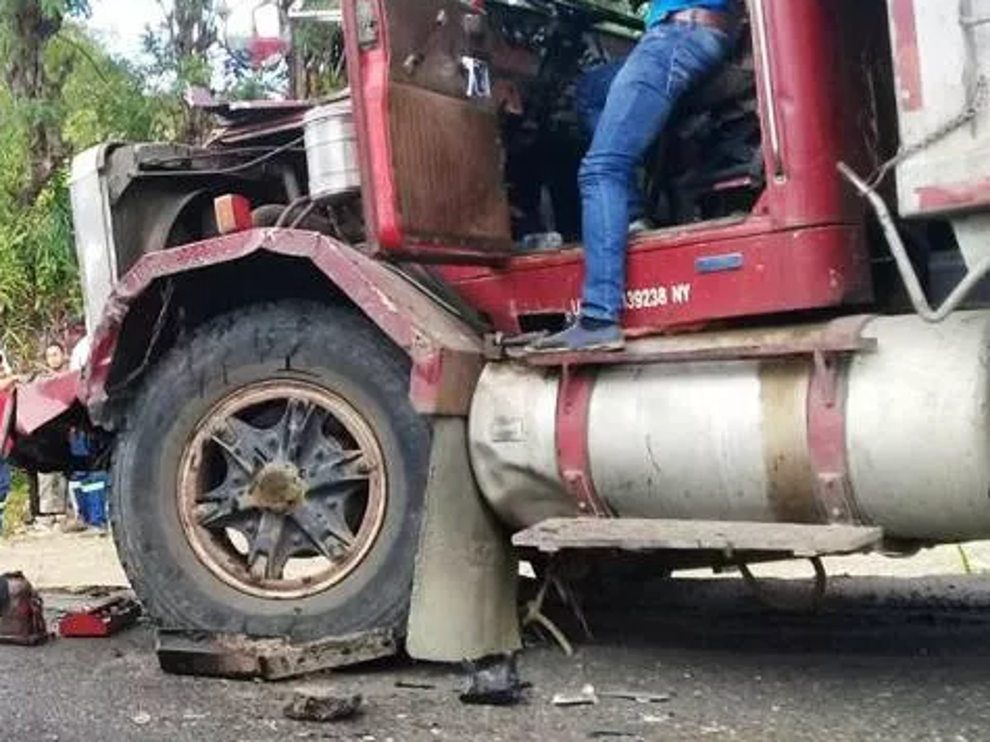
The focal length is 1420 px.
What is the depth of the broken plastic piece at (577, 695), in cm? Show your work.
Endpoints: (550, 701), (598, 697)
Physical span ≈ 13.0 cm
Span in pixels = √((598 - 550)² + (701 - 697)²) = 48 px
Depth = focal length × physical span / span in pixels = 1420 × 13.0 / 48 = 384.6 cm
